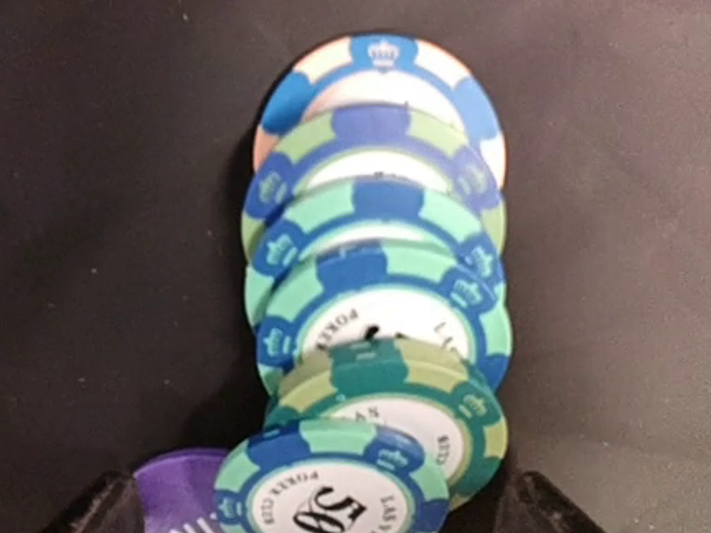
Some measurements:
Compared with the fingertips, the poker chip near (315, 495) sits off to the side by 0.001 m to the left.
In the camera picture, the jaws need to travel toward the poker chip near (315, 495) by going up.
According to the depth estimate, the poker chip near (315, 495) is 0.076 m from the camera.
